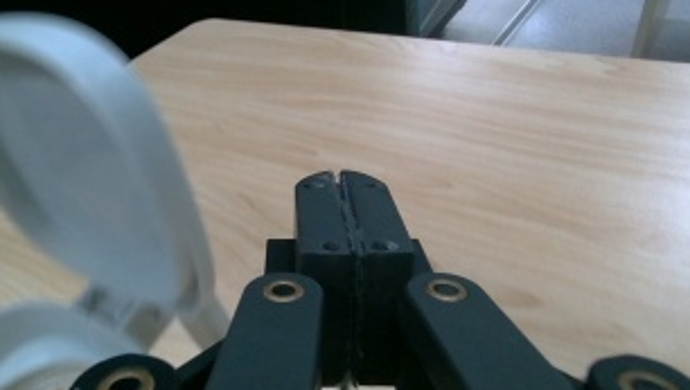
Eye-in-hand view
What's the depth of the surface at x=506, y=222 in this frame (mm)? roughly 281 mm
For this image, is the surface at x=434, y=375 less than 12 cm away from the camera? yes
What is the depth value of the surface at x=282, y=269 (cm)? roughly 9 cm
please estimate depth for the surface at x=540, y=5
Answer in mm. roughly 2103 mm
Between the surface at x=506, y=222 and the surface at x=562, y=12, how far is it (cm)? roughly 204 cm
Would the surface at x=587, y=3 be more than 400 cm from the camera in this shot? no
